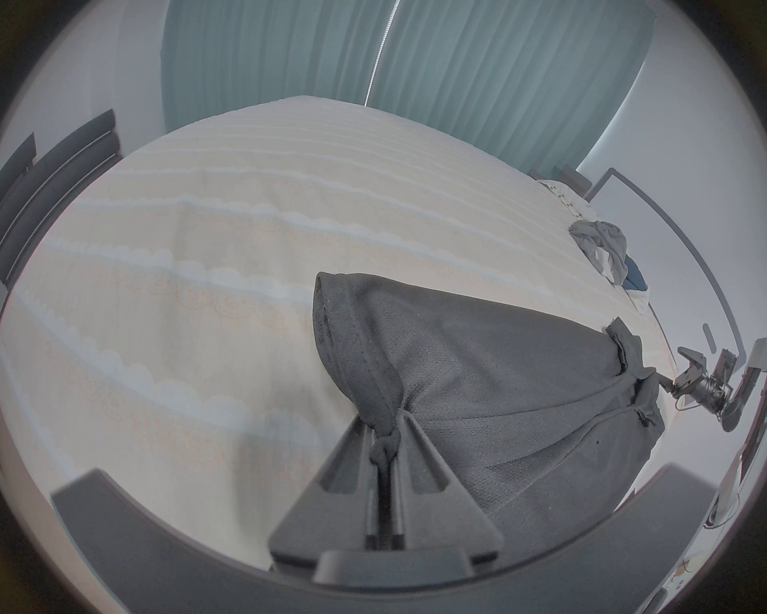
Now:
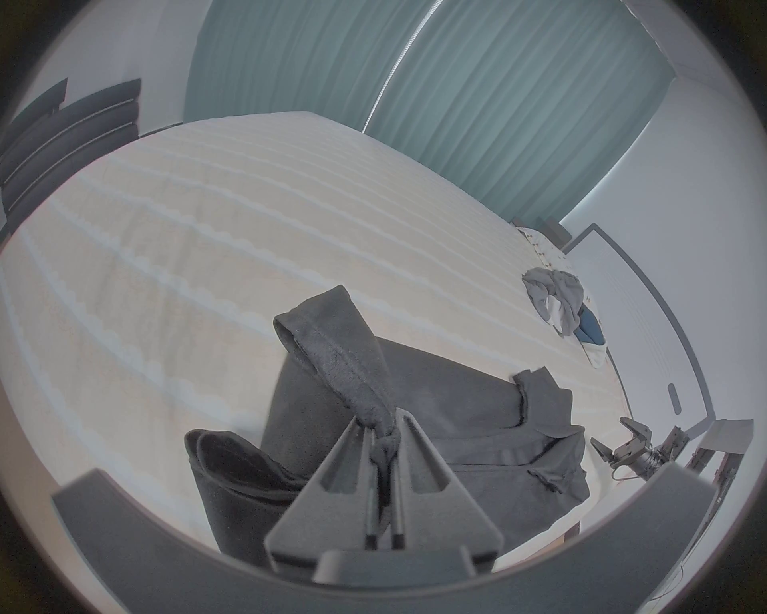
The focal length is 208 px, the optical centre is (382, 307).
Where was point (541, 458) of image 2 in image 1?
[637, 398]
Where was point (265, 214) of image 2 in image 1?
[356, 192]
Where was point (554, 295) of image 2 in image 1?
[602, 246]
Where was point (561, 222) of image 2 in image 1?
[578, 169]
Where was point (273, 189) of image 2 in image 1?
[342, 165]
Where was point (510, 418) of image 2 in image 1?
[614, 367]
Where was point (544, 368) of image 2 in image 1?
[618, 319]
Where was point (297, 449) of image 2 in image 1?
[526, 441]
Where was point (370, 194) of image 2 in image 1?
[427, 163]
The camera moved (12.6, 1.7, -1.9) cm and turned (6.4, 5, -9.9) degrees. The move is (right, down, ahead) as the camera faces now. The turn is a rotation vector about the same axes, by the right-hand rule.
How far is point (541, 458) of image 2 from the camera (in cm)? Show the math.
Same point in image 1: (637, 398)
Lens distortion: too large to triangulate
Estimated depth ≈ 19.2 cm
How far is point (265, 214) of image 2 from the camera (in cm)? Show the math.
Same point in image 1: (356, 192)
Lens distortion: too large to triangulate
Estimated depth ≈ 23.7 cm
